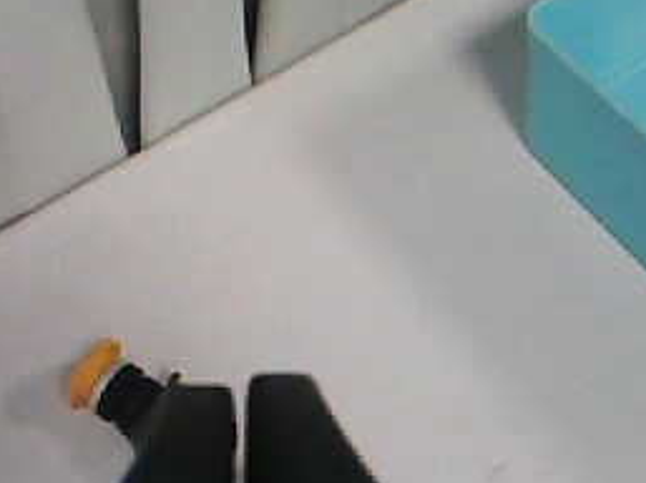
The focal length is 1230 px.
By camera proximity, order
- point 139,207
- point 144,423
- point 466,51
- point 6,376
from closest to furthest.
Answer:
point 144,423, point 6,376, point 139,207, point 466,51

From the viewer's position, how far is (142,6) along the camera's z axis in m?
0.572

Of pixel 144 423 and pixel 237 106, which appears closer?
pixel 144 423

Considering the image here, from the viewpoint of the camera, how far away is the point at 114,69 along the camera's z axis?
627 mm

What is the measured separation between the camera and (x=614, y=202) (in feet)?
2.050

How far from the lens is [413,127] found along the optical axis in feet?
2.255

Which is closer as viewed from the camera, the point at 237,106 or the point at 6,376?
the point at 6,376

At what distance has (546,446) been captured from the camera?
1.945 ft

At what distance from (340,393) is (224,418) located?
1.654 feet

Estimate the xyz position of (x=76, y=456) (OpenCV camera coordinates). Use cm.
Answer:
(-11.8, 10.2, 59.5)

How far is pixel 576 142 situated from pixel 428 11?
0.502 feet

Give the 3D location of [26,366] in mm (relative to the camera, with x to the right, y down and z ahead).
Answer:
(-148, 62, 619)

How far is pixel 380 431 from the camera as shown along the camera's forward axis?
600 mm

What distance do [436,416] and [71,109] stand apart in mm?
234

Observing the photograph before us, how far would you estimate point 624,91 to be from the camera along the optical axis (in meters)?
0.688

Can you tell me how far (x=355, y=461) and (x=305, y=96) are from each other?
0.611 m

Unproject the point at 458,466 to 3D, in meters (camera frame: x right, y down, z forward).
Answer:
(0.063, 0.104, 0.590)

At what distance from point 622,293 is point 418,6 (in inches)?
8.49

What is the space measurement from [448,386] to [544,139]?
14.2 centimetres

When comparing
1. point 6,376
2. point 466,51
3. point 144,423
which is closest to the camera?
point 144,423

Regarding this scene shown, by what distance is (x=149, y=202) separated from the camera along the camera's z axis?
26.25 inches

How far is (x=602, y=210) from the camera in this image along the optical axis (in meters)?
0.642
